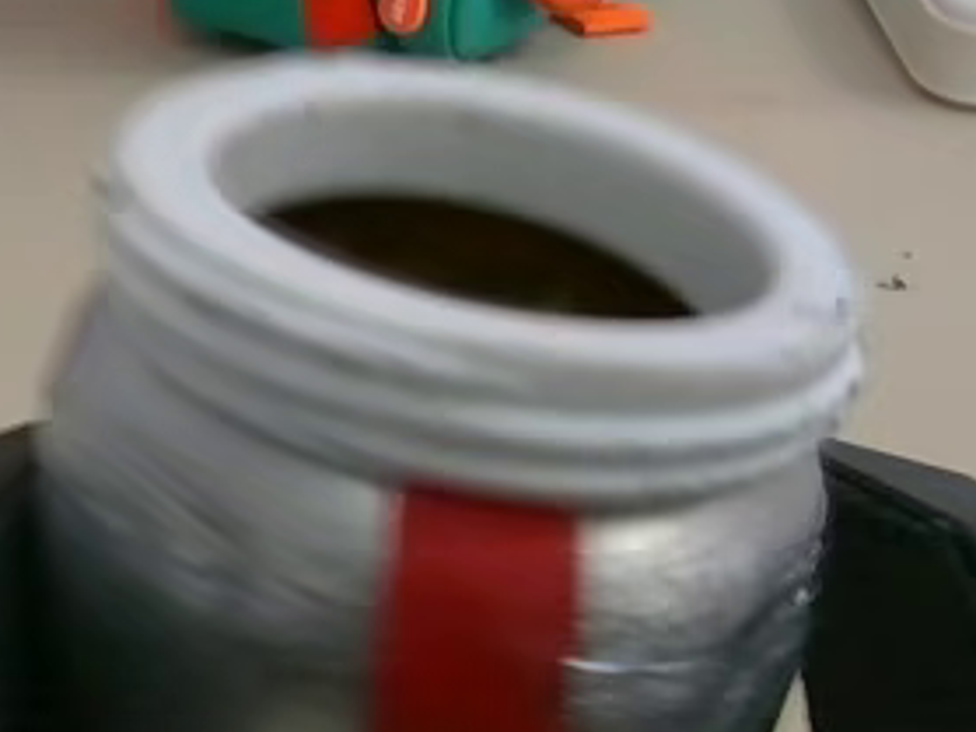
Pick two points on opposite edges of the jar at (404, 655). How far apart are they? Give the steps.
Real size ≈ 4.0 cm
Endpoints: (50, 629), (789, 685)
Apparent size = √((789 - 50)² + (685 - 629)²) = 741 px
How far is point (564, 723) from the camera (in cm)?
6.6
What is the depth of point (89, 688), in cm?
7.6
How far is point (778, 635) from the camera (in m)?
0.07
